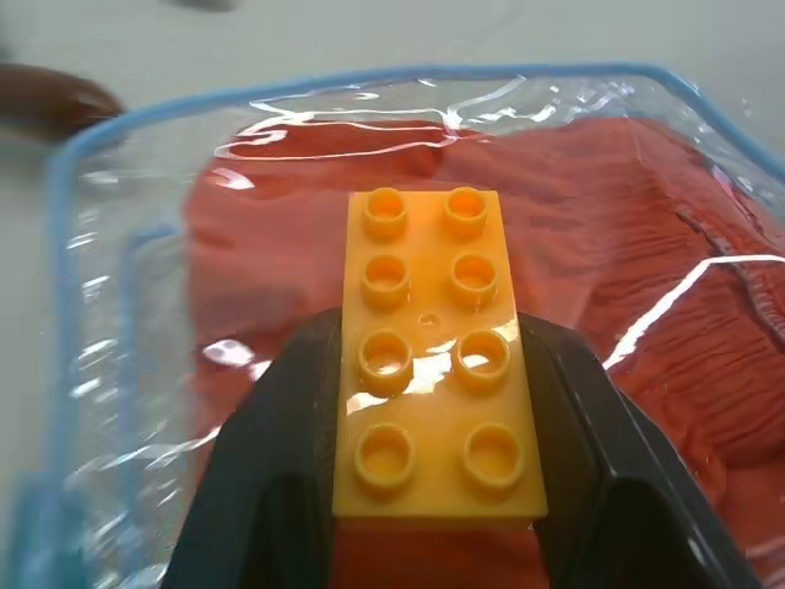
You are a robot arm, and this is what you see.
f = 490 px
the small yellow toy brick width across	3.1 centimeters.
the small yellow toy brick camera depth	7.8 centimeters.
